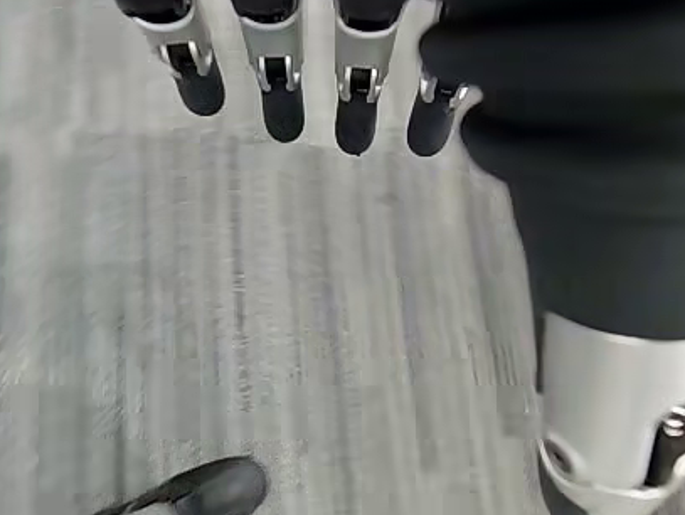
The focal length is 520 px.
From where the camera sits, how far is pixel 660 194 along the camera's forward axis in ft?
0.181

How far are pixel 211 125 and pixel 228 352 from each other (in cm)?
28.2

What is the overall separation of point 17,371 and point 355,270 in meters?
0.387

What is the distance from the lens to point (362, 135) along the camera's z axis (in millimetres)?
192

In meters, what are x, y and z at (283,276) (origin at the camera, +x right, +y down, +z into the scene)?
(-0.071, 0.023, 0.628)

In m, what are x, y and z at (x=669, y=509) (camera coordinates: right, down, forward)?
(0.447, 0.346, 0.730)

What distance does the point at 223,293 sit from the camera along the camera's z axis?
1.954 feet

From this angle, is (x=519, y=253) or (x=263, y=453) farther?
(x=519, y=253)

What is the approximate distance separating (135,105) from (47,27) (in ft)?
0.437

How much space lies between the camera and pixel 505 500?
64.8cm

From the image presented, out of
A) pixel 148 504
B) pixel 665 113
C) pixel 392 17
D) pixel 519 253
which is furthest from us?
pixel 519 253

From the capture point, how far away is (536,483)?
66.7cm

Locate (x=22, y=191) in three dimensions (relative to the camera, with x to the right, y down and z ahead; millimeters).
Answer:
(-343, -71, 555)

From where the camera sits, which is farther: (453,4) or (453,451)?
(453,451)

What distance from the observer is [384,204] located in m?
0.710

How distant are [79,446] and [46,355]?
97 millimetres

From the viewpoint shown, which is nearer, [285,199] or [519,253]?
[285,199]

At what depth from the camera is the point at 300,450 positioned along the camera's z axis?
0.577 m

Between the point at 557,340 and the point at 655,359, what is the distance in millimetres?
12

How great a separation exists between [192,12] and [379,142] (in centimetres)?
63.5

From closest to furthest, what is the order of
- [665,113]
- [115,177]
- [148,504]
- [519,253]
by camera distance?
[665,113] < [148,504] < [115,177] < [519,253]

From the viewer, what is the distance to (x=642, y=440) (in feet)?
0.237

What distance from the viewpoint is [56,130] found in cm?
58.6
